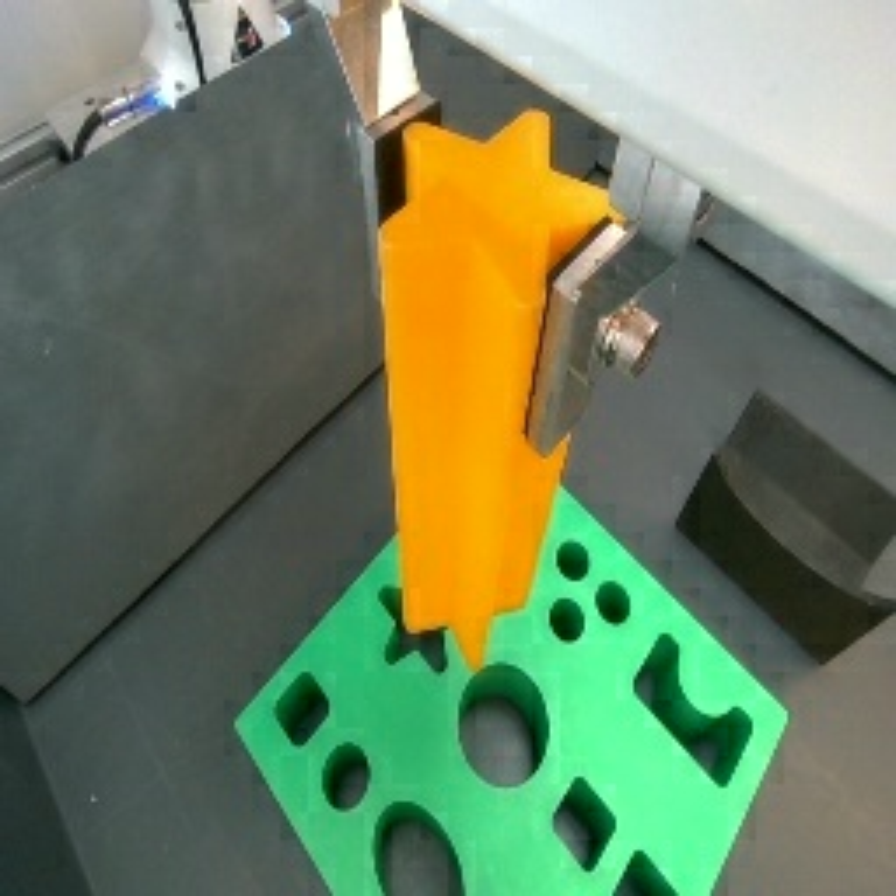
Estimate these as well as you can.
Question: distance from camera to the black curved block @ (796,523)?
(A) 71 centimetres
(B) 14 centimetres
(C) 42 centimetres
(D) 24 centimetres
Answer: C

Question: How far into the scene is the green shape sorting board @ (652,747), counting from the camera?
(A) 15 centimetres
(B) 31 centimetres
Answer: B

